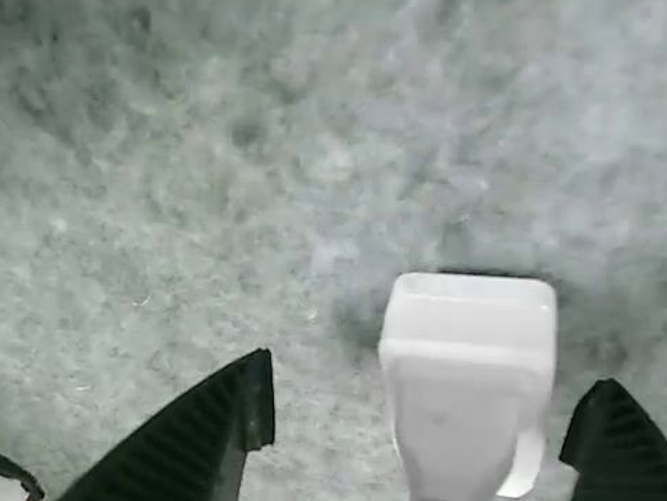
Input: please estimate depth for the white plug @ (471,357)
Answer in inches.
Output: 4.1
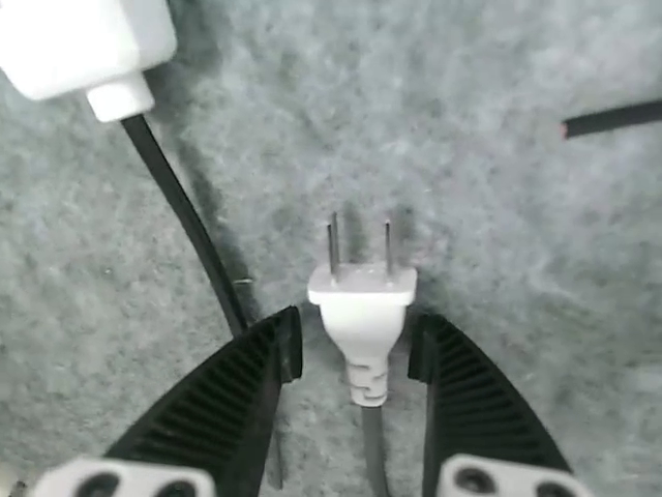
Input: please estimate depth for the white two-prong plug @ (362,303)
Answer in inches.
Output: 4.2
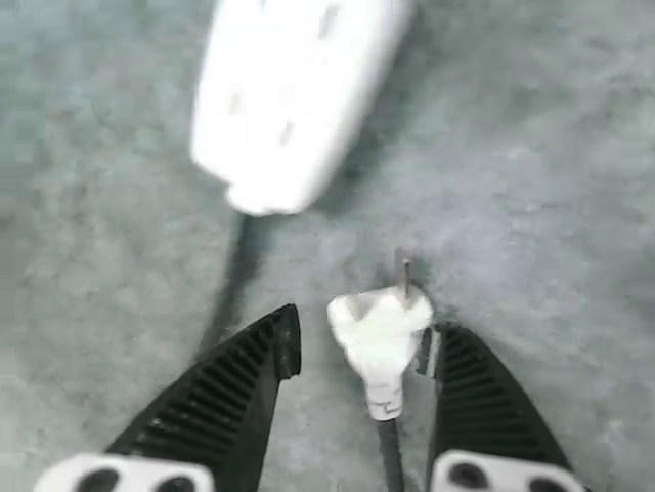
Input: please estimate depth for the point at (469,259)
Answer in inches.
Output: 4.3
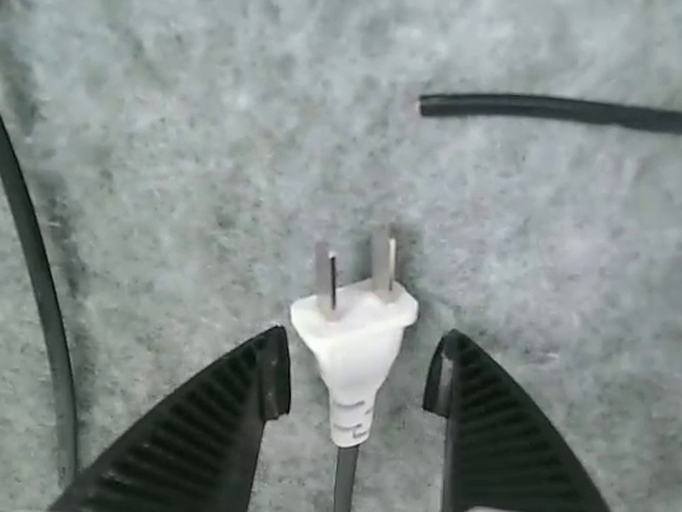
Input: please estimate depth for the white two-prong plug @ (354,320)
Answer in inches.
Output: 4.4
